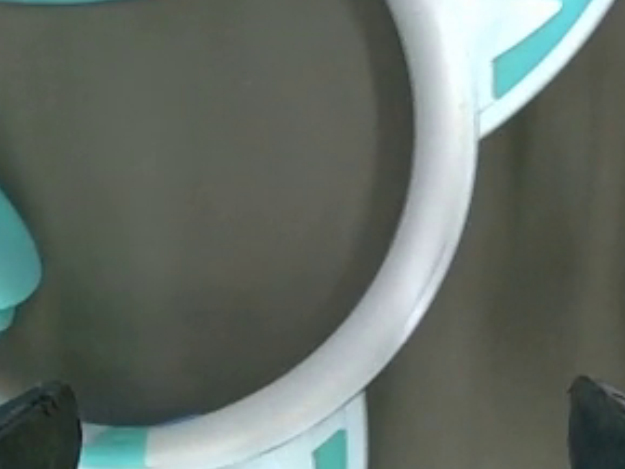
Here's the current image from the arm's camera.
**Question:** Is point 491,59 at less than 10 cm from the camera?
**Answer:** no

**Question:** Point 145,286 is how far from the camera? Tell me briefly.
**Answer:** The picture puts point 145,286 at a depth of 24.6 cm.

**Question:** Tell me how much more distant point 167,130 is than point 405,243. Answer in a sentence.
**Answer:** Point 167,130 sits deeper in the scene than point 405,243, by 3.3 cm.

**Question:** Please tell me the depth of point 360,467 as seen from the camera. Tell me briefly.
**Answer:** From the lens, point 360,467 is about 21.3 cm away.

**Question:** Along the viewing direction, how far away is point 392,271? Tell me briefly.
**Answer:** Point 392,271 is at a depth of 21.7 cm.

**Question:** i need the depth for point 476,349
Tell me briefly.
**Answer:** The z-distance from the camera to point 476,349 is 23.5 cm.

